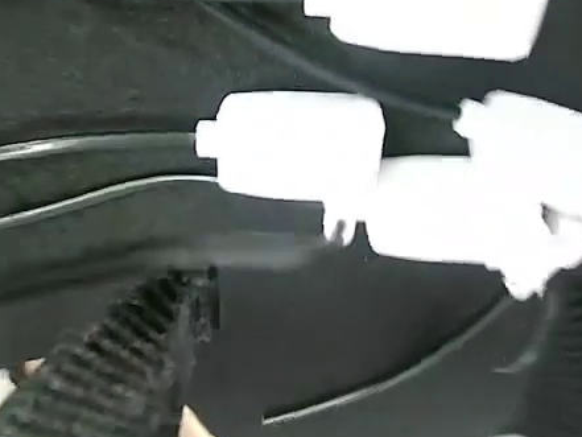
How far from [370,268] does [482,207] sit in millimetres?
57

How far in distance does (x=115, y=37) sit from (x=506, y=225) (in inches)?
5.25

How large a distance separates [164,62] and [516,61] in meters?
0.11

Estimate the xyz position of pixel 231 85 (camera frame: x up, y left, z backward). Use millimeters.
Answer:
(43, 19, -191)

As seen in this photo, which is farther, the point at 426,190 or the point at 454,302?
the point at 454,302

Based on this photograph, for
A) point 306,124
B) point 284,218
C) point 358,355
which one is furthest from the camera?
point 358,355

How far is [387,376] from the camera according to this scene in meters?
0.26

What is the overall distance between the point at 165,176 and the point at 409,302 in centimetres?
10.7

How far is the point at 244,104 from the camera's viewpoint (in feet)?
0.60

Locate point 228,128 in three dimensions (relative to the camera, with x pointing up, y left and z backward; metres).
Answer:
(0.028, 0.019, -0.183)

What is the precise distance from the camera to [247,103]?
185mm

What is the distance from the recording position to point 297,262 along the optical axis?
22.9 cm

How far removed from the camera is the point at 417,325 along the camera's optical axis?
0.24 meters

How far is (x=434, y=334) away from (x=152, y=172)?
0.426 feet

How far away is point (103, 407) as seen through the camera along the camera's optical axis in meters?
0.09

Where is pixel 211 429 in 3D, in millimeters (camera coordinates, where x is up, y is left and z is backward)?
(-97, 37, -281)

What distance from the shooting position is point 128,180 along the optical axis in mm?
210

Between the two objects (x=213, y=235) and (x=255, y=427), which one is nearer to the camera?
(x=213, y=235)

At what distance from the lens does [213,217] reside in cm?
21.8

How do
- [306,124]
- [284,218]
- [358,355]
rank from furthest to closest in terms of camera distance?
[358,355], [284,218], [306,124]

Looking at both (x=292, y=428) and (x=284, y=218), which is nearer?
(x=284, y=218)

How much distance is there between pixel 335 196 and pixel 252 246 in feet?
0.16

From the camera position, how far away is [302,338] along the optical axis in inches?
9.84
